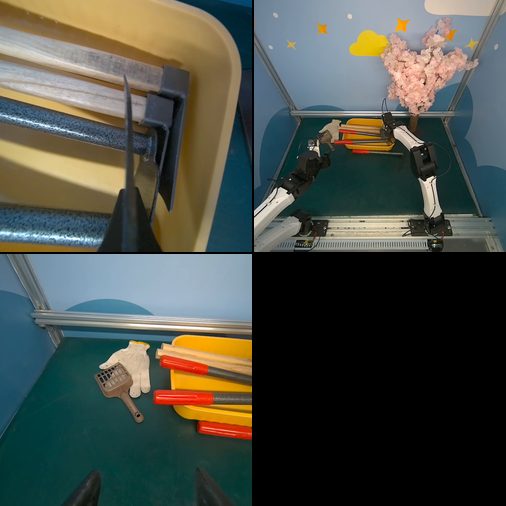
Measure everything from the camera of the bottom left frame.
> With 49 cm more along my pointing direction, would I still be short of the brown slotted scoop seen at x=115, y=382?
no
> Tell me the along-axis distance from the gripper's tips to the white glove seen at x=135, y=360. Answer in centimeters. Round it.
The white glove seen at x=135, y=360: 36 cm.
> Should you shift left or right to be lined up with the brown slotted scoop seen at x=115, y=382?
Left, as far as I can tell.
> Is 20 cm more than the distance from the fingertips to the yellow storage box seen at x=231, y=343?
no
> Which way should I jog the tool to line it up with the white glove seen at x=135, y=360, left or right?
That's left.
